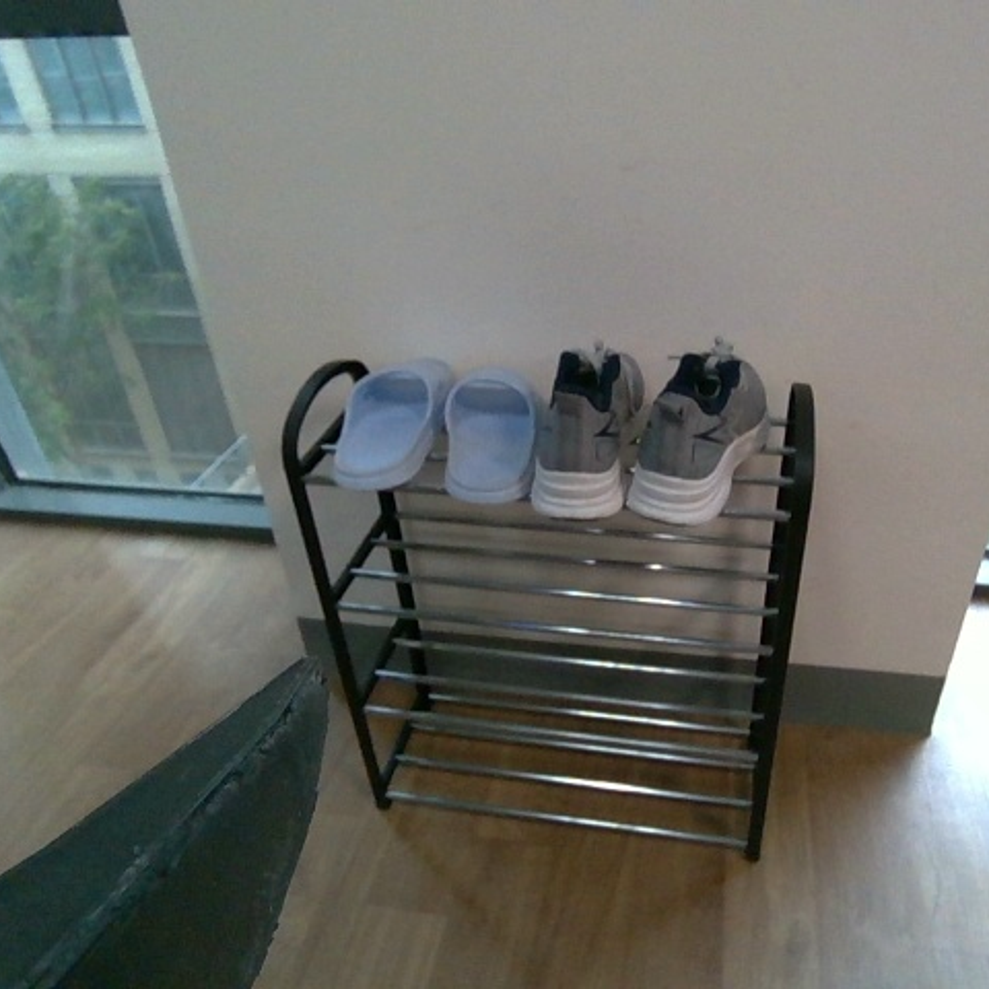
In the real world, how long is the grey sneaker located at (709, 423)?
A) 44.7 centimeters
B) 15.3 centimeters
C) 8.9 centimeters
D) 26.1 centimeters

B)

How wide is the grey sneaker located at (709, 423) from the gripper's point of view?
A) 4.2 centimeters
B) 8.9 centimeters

B)

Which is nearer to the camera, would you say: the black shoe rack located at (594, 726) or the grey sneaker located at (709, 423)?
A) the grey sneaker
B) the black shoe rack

A)

